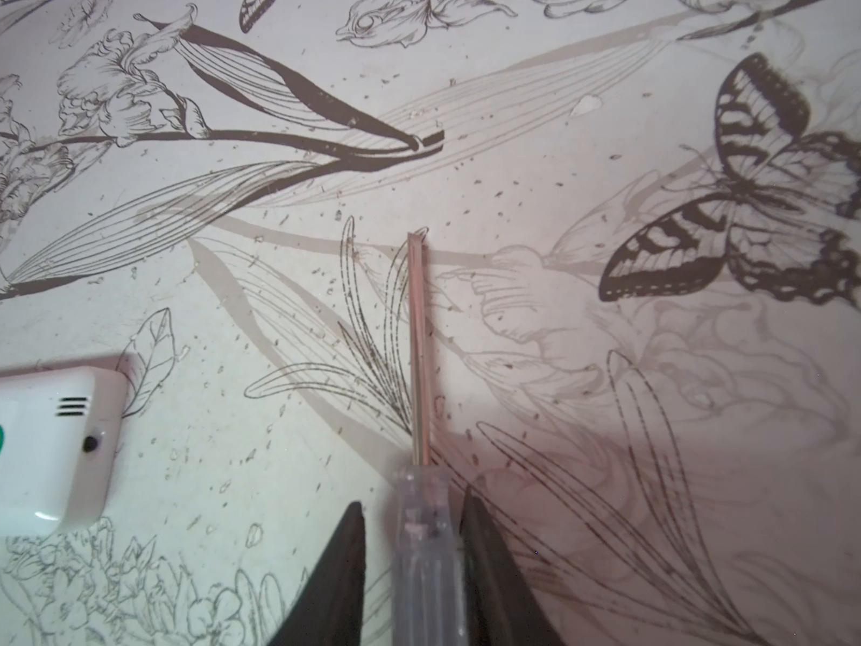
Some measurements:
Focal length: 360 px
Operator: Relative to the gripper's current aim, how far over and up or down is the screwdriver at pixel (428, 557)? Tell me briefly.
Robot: Approximately 5 millimetres to the right and 3 millimetres down.
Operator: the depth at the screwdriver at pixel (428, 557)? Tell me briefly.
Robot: Estimated at 90 millimetres.
